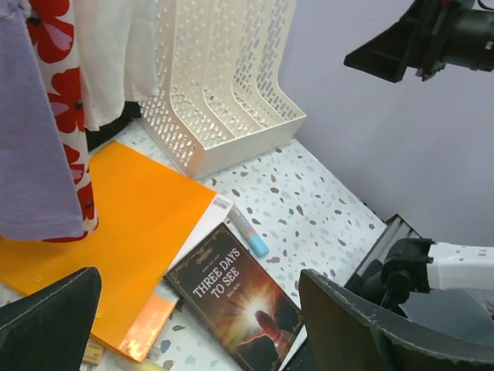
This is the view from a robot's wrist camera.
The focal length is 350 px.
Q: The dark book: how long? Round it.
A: Around 21 centimetres.
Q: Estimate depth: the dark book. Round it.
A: Around 50 centimetres.
